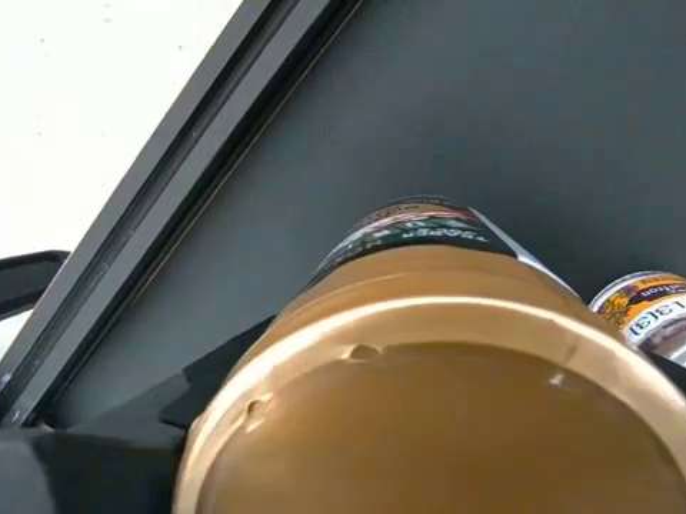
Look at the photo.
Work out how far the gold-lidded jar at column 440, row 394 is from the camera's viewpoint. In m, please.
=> It's about 0.055 m away.
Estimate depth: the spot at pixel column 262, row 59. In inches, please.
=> 5.2 in or so.
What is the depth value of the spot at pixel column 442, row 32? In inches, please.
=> 5.3 in.
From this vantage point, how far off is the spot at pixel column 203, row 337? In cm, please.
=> About 17.0 cm from the camera.
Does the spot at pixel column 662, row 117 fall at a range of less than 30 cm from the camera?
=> Yes
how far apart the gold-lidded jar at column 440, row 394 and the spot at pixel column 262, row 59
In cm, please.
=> The distance is about 11.0 cm.
